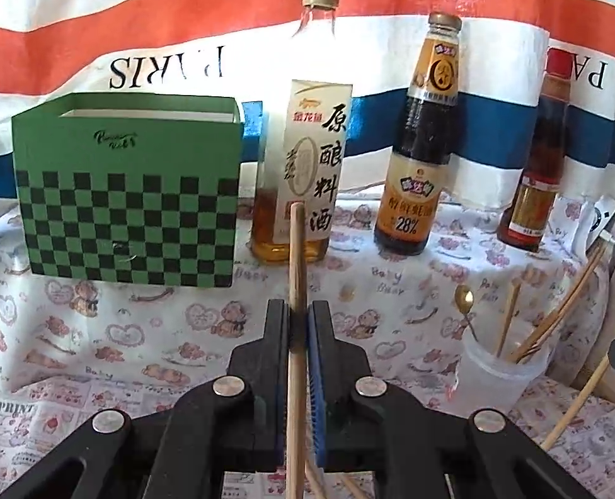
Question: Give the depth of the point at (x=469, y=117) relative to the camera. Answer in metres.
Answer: About 0.339 m

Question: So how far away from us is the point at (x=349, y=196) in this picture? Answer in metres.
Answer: About 0.446 m

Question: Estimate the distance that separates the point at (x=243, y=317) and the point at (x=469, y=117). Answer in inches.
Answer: About 11.2 in

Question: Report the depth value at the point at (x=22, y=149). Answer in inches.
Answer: About 8.5 in

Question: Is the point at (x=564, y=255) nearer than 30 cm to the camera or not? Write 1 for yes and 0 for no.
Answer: 0

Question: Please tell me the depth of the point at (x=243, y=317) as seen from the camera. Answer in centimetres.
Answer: About 34.0 cm

